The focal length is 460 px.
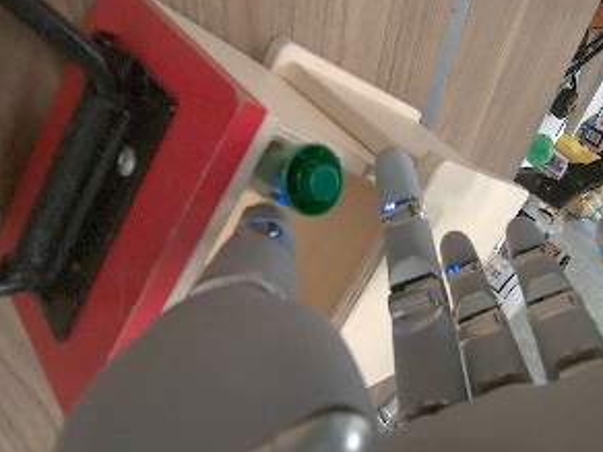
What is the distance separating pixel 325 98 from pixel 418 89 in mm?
141

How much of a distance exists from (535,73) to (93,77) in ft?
1.455

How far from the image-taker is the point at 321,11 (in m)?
0.246

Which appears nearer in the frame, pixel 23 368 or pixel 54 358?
pixel 54 358

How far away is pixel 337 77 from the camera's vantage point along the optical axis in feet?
0.866

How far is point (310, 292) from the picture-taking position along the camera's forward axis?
0.806 feet

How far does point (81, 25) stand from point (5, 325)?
0.131m

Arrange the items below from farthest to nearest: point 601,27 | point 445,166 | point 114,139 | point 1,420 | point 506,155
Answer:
point 601,27 → point 506,155 → point 1,420 → point 445,166 → point 114,139

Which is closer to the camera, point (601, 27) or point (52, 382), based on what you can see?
point (52, 382)

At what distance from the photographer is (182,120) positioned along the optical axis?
0.143 metres

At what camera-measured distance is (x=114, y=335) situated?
0.498 feet

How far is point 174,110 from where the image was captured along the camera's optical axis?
0.476 feet

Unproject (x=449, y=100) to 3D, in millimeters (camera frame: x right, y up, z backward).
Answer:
(125, 96, -373)

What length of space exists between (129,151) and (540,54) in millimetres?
428

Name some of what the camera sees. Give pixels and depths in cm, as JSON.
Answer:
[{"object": "green-capped marker", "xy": [302, 178], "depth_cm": 12.2}]

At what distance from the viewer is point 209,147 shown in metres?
0.134

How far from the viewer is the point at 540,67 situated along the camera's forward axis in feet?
1.484

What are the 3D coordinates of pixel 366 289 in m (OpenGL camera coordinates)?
(0.030, -0.026, -0.201)
